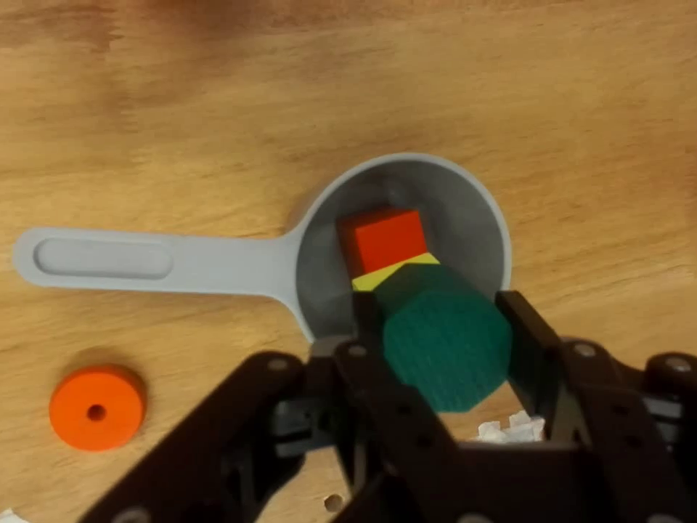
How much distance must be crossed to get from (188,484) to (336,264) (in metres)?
0.16

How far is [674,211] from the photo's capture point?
0.30m

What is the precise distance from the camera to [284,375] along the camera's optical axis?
0.11 m

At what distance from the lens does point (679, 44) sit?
27.9cm

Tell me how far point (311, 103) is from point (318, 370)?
0.467ft

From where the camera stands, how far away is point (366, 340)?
0.435 feet

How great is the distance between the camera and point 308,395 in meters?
0.12

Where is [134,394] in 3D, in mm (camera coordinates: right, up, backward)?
(-89, -56, -221)

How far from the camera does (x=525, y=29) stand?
254 millimetres

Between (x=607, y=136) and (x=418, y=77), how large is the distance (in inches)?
4.26

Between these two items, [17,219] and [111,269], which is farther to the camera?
[17,219]

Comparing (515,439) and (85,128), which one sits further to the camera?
(515,439)

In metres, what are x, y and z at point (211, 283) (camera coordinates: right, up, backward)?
(-0.045, -0.007, -0.175)

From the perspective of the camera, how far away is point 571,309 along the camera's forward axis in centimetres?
28.8

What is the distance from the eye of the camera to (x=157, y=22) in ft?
0.69

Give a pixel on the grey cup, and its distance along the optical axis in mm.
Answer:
(466,224), 217 mm

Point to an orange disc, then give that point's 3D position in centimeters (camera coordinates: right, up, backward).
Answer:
(96,396), at (-10.4, -5.5, -21.7)

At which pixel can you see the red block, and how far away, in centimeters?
[389,239], 21.4 centimeters

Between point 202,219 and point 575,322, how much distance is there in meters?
0.20
